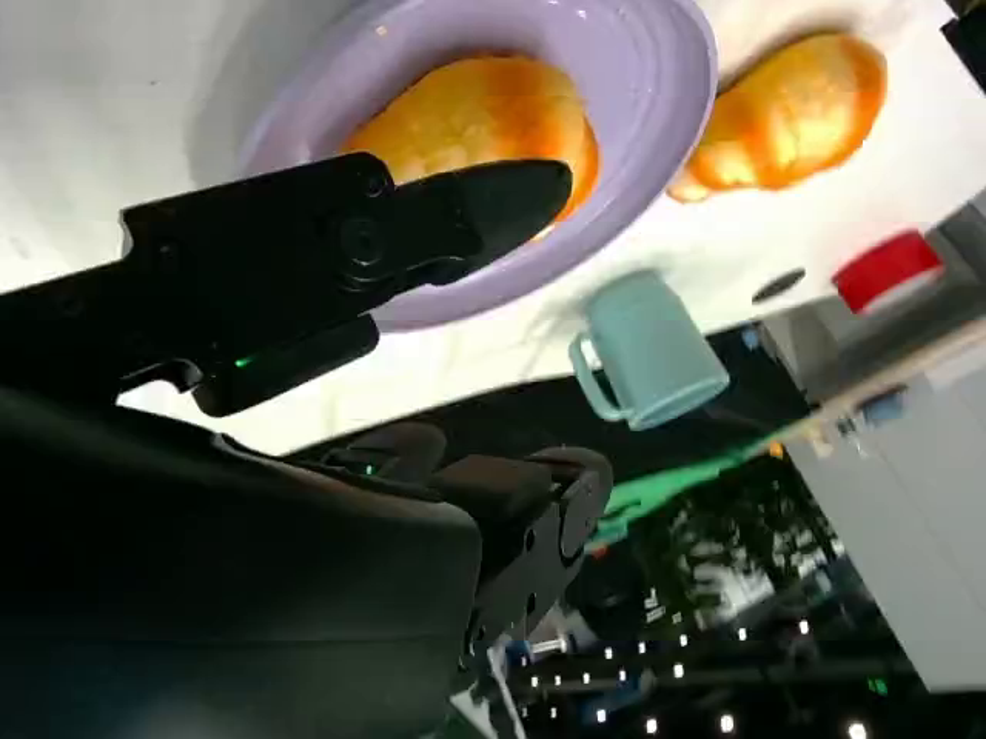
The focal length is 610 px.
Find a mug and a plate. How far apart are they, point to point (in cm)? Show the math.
Mug: pixel (649, 356), depth ≈ 40.9 cm
Plate: pixel (649, 108), depth ≈ 25.4 cm
Difference in the image plane ≈ 10.8 cm
Depth difference = 40.9 - 25.4 = 15.5 cm
Total distance = √(difference in the image plane² + depth difference²) = √(10.8² + 15.5²) = 18.9 cm
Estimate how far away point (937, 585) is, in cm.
219.3
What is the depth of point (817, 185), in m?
0.419
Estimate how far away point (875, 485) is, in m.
2.280
